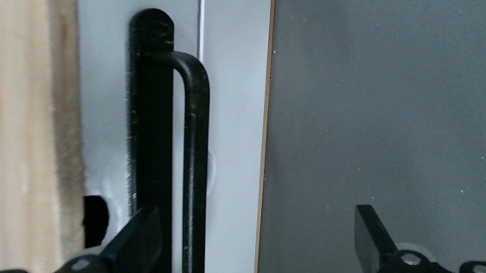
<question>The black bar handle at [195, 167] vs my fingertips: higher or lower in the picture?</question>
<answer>higher</answer>
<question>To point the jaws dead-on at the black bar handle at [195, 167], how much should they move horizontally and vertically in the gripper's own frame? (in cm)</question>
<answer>left: 3.2, up: 2.8</answer>
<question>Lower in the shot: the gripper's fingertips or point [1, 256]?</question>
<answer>point [1, 256]</answer>
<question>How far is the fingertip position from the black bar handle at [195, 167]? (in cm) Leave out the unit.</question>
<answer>4.4</answer>
